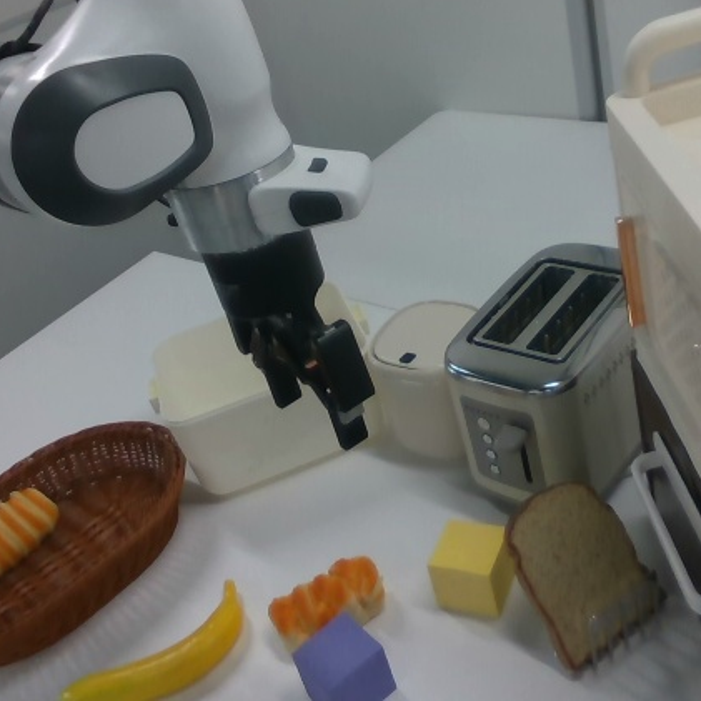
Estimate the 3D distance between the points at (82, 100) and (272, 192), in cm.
13.2
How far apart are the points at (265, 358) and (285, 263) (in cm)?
11.9
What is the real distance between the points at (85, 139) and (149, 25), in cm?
7.8
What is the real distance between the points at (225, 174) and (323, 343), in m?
0.13
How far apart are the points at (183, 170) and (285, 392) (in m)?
0.25
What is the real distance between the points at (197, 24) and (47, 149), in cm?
11.4
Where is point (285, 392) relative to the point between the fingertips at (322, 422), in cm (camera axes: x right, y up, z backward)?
-3.1, 2.0, -2.6
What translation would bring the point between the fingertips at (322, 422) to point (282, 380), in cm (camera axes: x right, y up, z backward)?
-3.3, 2.9, -2.2
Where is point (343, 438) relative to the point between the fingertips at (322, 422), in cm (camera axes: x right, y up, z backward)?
1.9, -0.6, 4.8
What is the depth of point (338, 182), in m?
0.62
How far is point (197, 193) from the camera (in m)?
0.62
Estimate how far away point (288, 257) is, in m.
0.66
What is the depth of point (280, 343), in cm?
69.1
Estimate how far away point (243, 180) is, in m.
0.62
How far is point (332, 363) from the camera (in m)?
0.66
